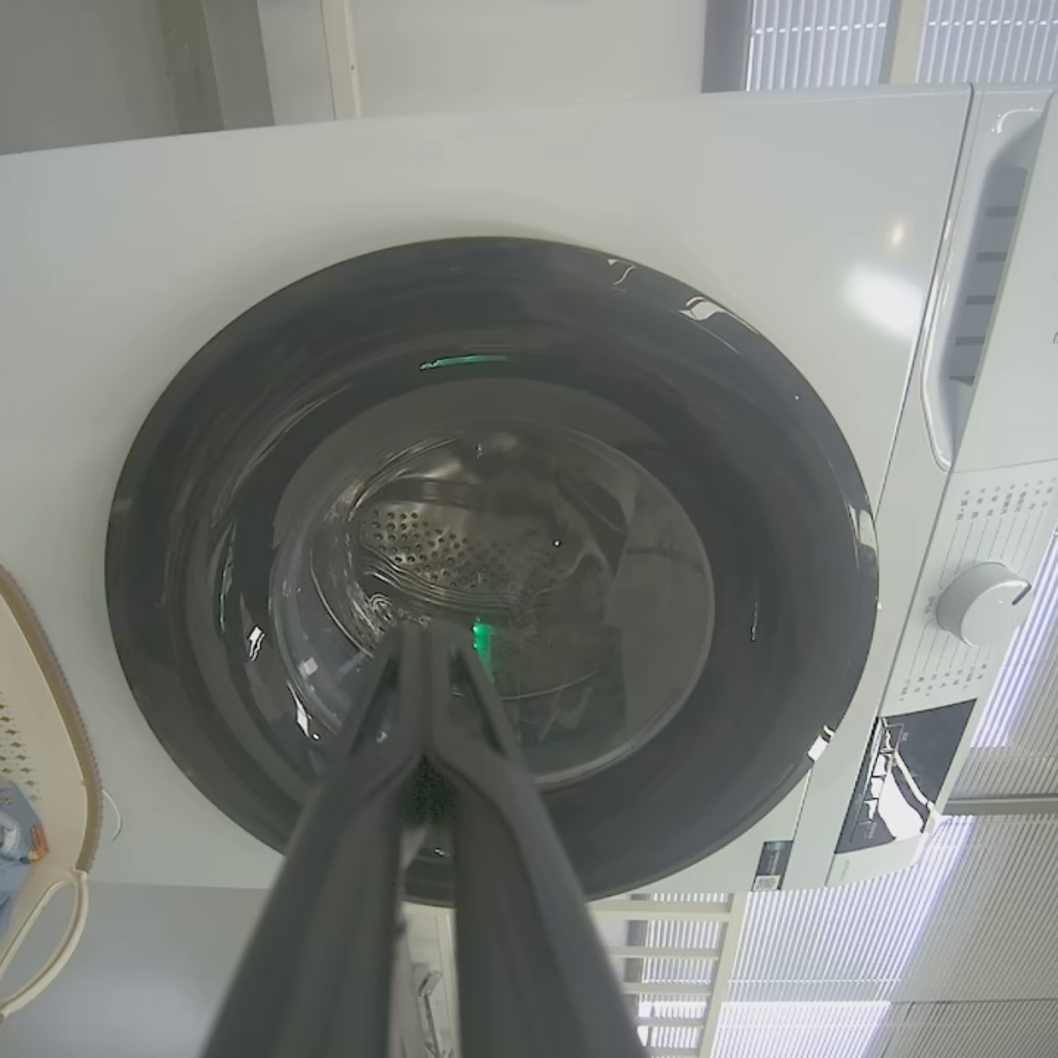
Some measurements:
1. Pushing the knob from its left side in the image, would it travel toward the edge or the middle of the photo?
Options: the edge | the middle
the edge
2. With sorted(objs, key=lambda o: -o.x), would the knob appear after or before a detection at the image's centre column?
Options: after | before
before
